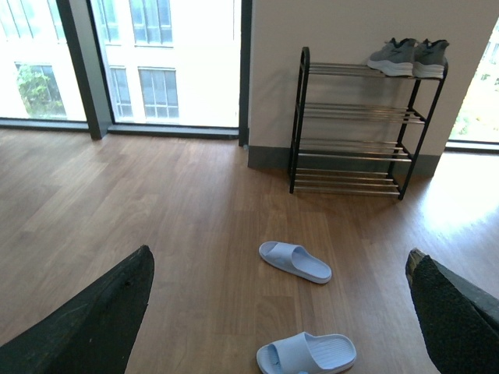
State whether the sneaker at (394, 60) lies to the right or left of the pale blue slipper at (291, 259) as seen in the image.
right
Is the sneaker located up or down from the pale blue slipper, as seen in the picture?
up
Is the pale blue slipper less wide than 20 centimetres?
yes
